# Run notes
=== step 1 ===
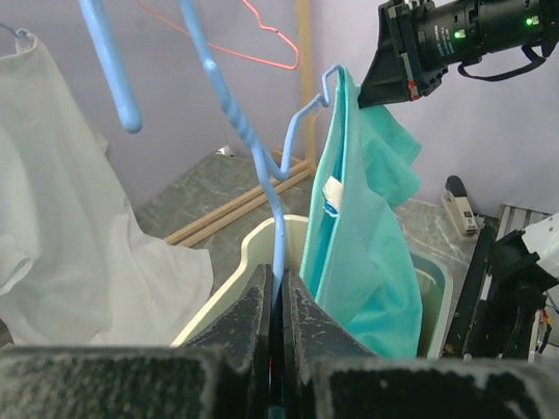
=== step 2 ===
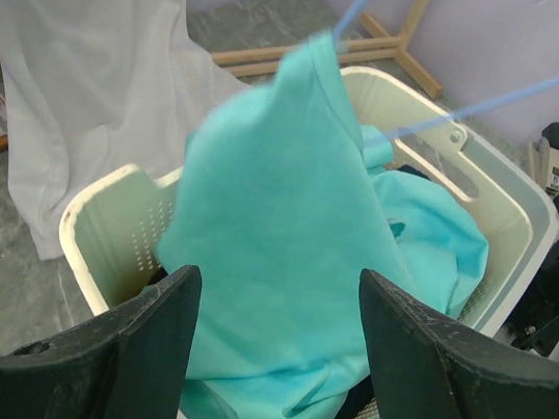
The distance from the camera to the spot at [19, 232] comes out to 47 centimetres.
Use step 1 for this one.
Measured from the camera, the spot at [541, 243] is 52 centimetres away.
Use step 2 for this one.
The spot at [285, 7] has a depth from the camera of 87 centimetres.
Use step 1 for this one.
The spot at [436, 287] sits 48 centimetres from the camera.
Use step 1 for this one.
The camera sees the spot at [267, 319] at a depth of 10 centimetres.
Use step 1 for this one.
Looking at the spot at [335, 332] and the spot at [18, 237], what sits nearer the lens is the spot at [335, 332].
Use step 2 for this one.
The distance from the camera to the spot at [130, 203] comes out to 33 centimetres.
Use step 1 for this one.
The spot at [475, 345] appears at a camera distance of 59 centimetres.
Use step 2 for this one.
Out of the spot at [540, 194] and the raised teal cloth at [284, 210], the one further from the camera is the spot at [540, 194].
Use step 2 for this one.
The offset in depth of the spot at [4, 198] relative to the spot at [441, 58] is -31 centimetres.
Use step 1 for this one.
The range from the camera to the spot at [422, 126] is 83 centimetres.
